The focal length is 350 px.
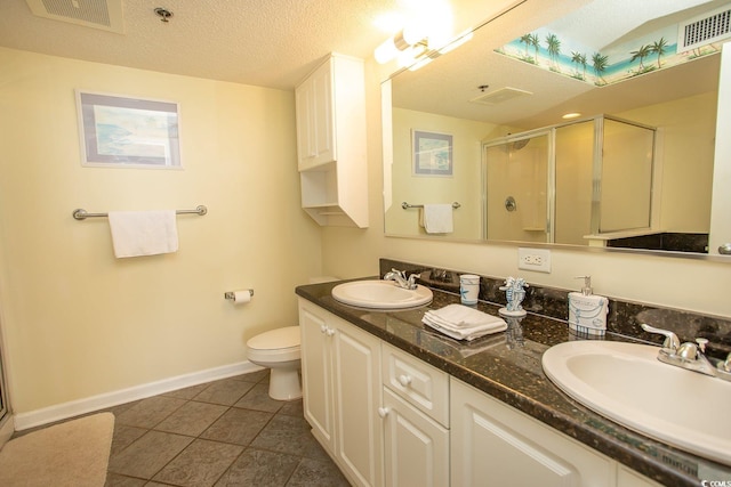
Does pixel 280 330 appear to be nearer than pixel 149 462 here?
No

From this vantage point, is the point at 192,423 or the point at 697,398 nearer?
the point at 697,398

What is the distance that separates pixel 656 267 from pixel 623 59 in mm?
617

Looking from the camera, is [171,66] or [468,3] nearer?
[468,3]

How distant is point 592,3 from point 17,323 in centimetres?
314

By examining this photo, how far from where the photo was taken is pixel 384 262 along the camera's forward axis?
2.09 metres

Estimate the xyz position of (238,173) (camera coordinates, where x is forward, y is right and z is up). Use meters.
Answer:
(2.61, -0.95, 0.52)

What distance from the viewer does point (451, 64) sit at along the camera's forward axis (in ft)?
5.29

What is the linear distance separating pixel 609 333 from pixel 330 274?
2.09 m

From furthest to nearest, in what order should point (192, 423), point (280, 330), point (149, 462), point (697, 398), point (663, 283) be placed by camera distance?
point (280, 330) → point (192, 423) → point (149, 462) → point (663, 283) → point (697, 398)

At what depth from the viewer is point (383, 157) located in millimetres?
2076

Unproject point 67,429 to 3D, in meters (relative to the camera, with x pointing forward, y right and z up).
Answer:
(2.02, -1.72, -1.08)

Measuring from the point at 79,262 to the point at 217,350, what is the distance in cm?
106

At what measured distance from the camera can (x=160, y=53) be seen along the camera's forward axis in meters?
2.05

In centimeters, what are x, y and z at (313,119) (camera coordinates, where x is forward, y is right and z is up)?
(235, -35, 84)

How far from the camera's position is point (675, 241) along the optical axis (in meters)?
0.96

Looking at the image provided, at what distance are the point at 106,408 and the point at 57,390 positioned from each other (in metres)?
0.30

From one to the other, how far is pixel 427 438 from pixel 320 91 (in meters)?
2.02

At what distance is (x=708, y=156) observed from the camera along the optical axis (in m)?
0.90

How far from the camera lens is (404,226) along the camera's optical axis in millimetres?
1993

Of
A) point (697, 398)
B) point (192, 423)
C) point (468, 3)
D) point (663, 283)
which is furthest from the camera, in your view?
point (192, 423)

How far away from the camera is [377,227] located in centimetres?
221

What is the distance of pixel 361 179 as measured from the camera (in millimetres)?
2219
